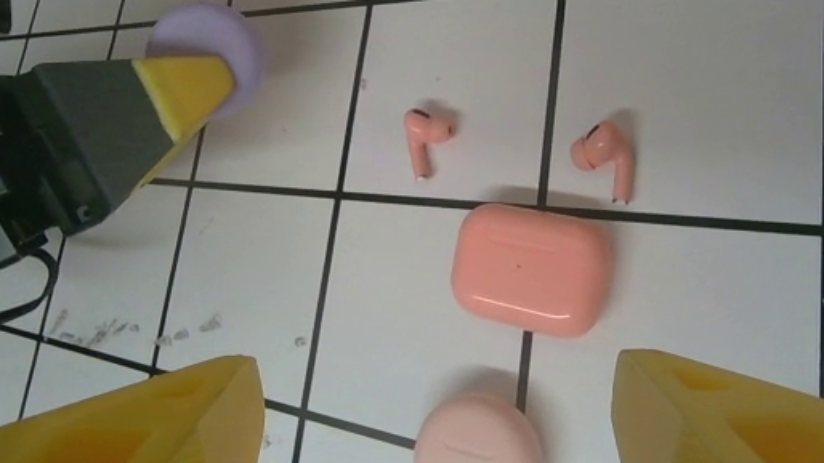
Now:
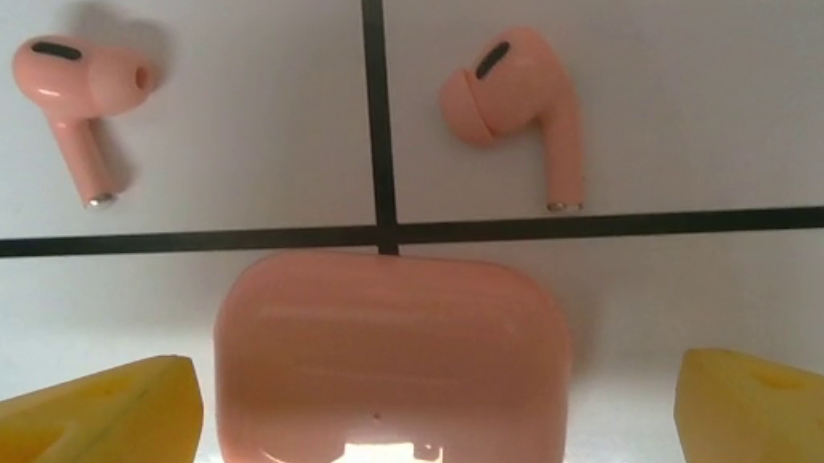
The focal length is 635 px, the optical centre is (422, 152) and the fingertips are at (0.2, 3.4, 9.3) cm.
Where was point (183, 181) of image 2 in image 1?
[457, 175]
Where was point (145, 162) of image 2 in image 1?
[442, 165]
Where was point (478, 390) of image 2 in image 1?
[565, 271]
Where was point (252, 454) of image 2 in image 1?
[464, 290]
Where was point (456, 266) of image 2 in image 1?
[565, 217]
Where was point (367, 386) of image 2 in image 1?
[517, 265]
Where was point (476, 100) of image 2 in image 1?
[584, 151]
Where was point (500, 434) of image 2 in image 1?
[573, 292]
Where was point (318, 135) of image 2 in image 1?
[517, 161]
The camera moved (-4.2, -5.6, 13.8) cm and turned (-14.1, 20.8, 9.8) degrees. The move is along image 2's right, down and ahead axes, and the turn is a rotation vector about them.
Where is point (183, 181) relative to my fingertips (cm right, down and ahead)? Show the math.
In image 1: (457, 175)
Lens distortion: small
With the camera's turn undone = (457, 175) rotated by (14.1, -20.8, -9.8) degrees = (208, 27)
Parallax in y = 27 - 181 = -154 px
Pixels from centre = 27 - 152 = -125 px
Depth = (focal length × move down - pixels from centre × move ahead) / parallax = (635 × (-5.6) - (-125) × 13.8) / (-154) = (-3556 - (-1725)) / (-154) = -1831 / (-154) = 11.9 cm
Right of the camera = (x - centre x) × depth / focal length = (183 - 422) × 11.9 / 635 = -4.5 cm
Down from the camera = (y - centre y) × depth / focal length = (181 - 152) × 11.9 / 635 = 0.5 cm
Offset = (right, down, depth) - fingertips = (-4.5, 0.5, 11.9) - (0.2, 3.4, 9.3) = (-4.7, -2.9, 2.6) cm
If I closed now, would that point be between the fingertips? no
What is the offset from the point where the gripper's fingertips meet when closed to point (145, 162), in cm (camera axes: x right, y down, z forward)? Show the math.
In image 1: (442, 165)
Lens distortion: small
With the camera's turn undone = (442, 165) rotated by (14.1, -20.8, -9.8) degrees = (188, 19)
Parallax in y = 19 - 162 = -143 px
Pixels from centre = 19 - 152 = -133 px
Depth = (focal length × move down - pixels from centre × move ahead) / parallax = (635 × (-5.6) - (-133) × 13.8) / (-143) = (-3556 - (-1835.4)) / (-143) = -1720.6 / (-143) = 12.0 cm
Right of the camera = (x - centre x) × depth / focal length = (145 - 422) × 12.0 / 635 = -5.2 cm
Down from the camera = (y - centre y) × depth / focal length = (162 - 152) × 12.0 / 635 = 0.2 cm
Offset = (right, down, depth) - fingertips = (-5.2, 0.2, 12.0) - (0.2, 3.4, 9.3) = (-5.4, -3.2, 2.7) cm
If I closed now, would that point be between the fingertips? no
